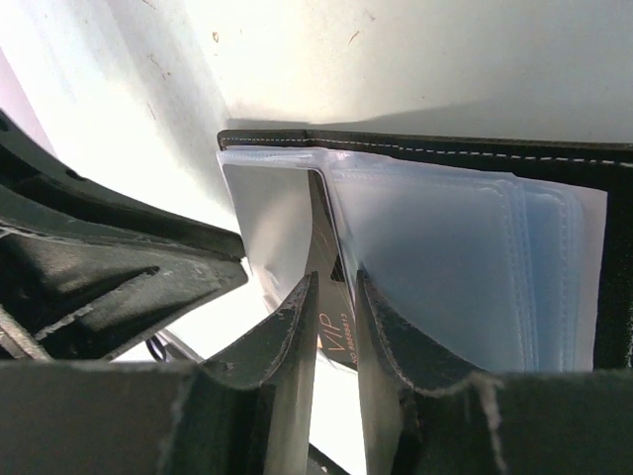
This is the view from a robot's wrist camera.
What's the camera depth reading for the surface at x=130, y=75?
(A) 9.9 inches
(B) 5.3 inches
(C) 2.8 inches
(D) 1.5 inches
(A)
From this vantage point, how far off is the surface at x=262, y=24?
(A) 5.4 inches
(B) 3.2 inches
(A)
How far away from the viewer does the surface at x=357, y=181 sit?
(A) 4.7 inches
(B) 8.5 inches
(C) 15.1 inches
(A)
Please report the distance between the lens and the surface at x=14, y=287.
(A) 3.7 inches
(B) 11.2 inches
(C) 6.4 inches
(C)
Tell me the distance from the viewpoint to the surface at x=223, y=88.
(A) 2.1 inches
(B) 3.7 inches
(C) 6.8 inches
(C)
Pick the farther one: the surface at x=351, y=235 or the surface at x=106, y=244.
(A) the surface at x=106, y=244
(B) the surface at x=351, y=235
(A)
